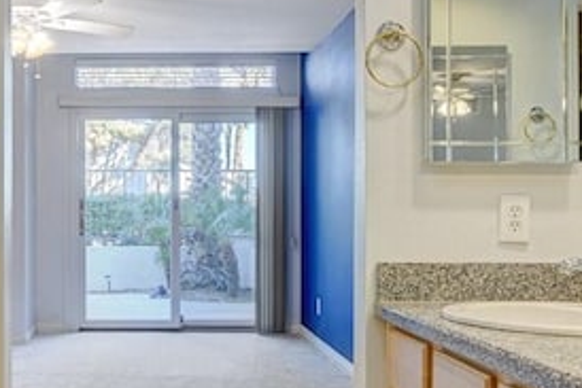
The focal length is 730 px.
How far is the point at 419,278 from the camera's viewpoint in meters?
2.10

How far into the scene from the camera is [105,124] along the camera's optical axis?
266 inches

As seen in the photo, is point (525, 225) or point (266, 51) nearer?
point (525, 225)

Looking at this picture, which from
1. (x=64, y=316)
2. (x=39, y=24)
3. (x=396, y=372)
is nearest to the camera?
(x=396, y=372)

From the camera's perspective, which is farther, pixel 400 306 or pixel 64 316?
pixel 64 316

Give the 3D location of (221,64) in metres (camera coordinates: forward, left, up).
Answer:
(6.94, 0.68, 1.22)

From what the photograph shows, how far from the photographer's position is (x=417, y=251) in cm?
212

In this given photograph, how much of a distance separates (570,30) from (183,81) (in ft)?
16.5

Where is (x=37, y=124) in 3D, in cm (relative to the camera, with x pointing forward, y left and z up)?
(654, 238, 66)

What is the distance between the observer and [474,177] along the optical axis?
7.06 feet

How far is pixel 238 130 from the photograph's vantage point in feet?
23.1

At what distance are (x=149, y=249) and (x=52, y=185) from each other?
43.8 inches

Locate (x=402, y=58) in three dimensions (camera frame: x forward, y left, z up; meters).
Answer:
(2.12, -0.29, 0.37)

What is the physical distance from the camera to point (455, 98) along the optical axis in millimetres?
2133

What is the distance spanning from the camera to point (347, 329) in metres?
5.48

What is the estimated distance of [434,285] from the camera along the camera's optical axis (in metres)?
2.11

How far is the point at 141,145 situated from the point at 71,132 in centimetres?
68

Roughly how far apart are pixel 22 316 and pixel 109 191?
146 cm

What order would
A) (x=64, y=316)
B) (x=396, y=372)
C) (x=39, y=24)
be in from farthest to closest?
(x=64, y=316)
(x=39, y=24)
(x=396, y=372)

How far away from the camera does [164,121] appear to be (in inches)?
270

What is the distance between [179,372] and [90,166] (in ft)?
8.16

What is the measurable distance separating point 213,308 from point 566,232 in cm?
517

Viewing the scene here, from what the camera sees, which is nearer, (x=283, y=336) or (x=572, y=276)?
(x=572, y=276)
